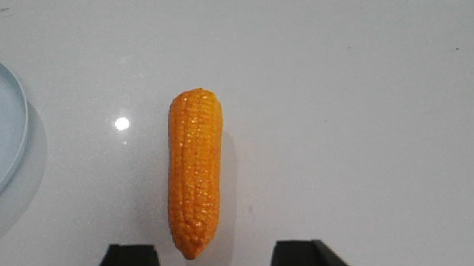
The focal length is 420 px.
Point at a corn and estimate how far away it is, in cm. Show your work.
Position in the image: (194, 172)
Edges: (195, 89), (195, 259)
Size in the image = 259 − 89 = 170 px
True size ≈ 13.4 cm
Depth = focal length × true size ÷ size in the image = 420 × 13.4 ÷ 170 = 33.1 cm
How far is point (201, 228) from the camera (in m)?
0.30
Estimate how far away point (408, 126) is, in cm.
36.3
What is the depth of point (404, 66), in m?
0.39
